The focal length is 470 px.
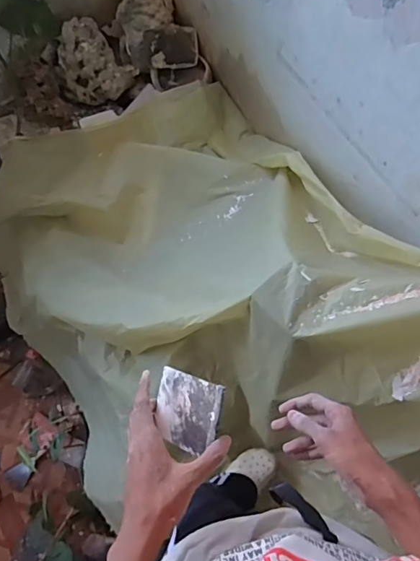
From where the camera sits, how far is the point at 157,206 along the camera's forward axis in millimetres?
1631

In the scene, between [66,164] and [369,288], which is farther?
[66,164]

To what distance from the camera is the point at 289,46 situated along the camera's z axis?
1.251m

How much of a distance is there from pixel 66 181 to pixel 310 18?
1002 millimetres

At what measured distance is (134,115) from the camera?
170.2cm

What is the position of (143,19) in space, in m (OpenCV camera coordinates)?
(-0.241, -0.952, 1.712)

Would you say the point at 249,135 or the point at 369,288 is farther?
the point at 249,135

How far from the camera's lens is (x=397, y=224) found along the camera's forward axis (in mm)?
1244

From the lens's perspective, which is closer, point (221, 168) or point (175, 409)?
point (175, 409)

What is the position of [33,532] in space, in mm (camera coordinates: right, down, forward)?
(-670, 957, 1792)

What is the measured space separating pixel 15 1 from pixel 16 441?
1644 mm

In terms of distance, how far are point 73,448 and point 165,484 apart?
5.303 feet

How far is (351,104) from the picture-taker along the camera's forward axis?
3.785 feet

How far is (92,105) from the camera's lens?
184.2 centimetres

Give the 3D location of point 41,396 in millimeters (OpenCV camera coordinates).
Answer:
(-698, 481, 1952)

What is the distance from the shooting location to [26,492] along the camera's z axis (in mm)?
1840

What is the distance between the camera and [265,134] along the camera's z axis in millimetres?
1678

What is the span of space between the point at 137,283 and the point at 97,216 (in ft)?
1.197

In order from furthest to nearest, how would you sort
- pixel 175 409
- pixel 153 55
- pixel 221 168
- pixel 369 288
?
pixel 153 55 > pixel 221 168 > pixel 369 288 > pixel 175 409

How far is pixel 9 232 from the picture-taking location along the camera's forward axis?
175.4 cm

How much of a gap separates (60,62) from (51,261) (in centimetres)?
75.9

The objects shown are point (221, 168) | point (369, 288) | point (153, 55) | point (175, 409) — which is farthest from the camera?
point (153, 55)

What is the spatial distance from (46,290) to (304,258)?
82.8cm
